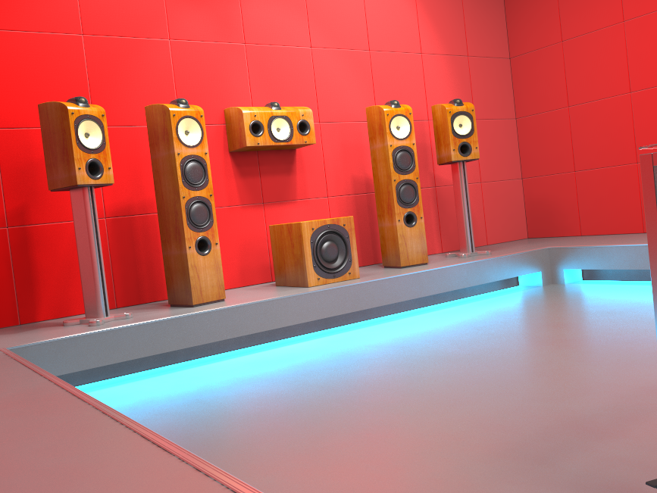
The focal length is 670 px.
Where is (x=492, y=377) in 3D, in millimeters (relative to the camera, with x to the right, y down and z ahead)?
(575, 459, 2375)

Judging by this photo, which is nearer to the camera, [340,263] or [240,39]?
[340,263]

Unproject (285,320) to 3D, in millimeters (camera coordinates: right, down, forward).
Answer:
(-216, 371, 3358)

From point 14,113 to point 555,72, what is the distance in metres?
3.92

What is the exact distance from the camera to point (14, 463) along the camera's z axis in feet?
3.89

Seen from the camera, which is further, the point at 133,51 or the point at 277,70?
the point at 277,70

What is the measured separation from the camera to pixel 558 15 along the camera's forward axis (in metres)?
5.20

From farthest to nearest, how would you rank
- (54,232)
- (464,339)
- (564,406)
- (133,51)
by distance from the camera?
(133,51) → (54,232) → (464,339) → (564,406)

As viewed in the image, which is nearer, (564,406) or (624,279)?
(564,406)

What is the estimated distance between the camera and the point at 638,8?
4697 mm

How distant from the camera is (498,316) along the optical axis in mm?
3556

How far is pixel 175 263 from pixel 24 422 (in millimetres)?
1949

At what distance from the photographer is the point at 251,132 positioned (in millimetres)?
3910

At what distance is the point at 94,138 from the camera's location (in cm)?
310

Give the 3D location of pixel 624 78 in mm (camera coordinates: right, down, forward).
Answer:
(2101, -1194, 4836)

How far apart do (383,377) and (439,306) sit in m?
1.68

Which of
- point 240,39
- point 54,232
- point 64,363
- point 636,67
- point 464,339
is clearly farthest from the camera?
point 636,67

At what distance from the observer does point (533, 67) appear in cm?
543

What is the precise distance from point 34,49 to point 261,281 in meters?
1.83

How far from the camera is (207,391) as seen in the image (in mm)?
2611

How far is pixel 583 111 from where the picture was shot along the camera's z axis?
5.13 metres

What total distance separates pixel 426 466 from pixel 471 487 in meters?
0.16

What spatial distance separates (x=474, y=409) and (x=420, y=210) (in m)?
2.33
